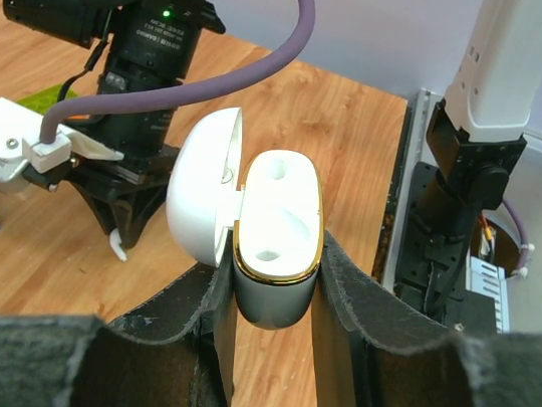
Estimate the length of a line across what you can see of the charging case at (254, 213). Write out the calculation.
Physical size ≈ 4.7 cm
Edges: (186, 138), (314, 279)
Size in the image = √((314 − 186)² + (279 − 138)²) = 190 px
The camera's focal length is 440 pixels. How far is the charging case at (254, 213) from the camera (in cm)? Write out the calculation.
Distance = focal length × physical size ÷ size in the image = 440 × 4.7 ÷ 190 = 10.9 cm
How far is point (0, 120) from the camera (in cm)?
23.7
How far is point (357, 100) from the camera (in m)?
0.659
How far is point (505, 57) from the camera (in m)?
0.326
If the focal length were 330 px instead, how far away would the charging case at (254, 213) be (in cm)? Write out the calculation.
Distance = focal length × physical size ÷ size in the image = 330 × 4.7 ÷ 190 = 8.2 cm
